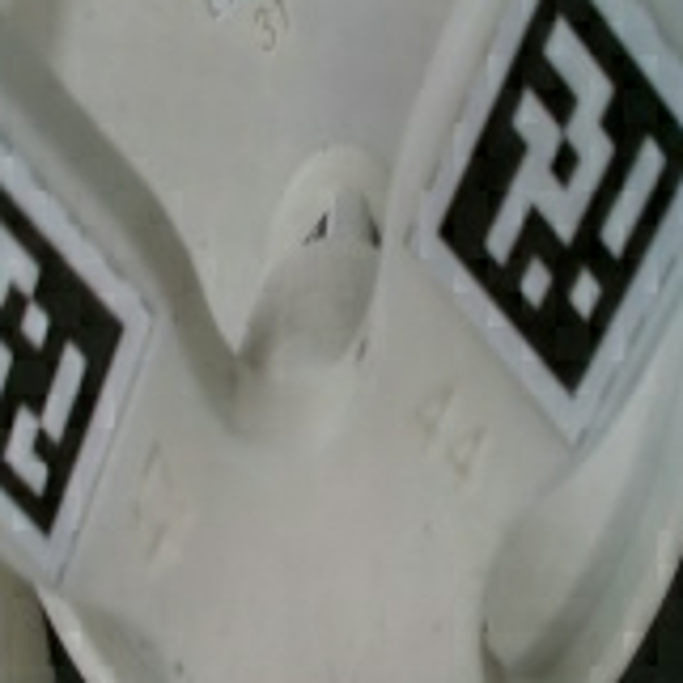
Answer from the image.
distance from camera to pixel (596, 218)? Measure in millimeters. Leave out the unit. 72
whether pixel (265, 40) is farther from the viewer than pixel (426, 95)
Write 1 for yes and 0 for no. 1
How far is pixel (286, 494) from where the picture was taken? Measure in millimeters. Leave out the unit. 78
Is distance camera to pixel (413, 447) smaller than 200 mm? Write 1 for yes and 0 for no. 1
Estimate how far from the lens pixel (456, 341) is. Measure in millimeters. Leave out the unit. 75
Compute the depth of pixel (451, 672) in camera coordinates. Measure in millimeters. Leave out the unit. 82
